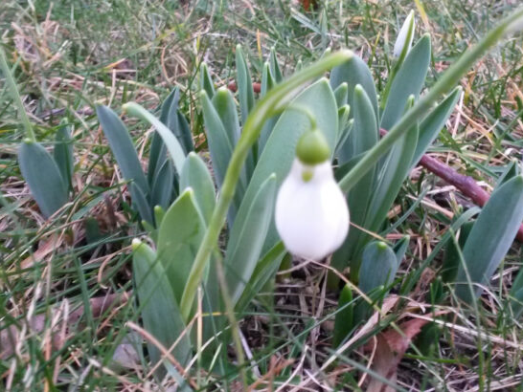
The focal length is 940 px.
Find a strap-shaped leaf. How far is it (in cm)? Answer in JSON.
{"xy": [288, 141], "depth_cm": 25.5}
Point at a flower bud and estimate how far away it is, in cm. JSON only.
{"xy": [311, 203], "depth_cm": 19.0}
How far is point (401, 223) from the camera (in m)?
0.316
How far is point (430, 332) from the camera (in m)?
0.271
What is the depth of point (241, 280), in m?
0.253
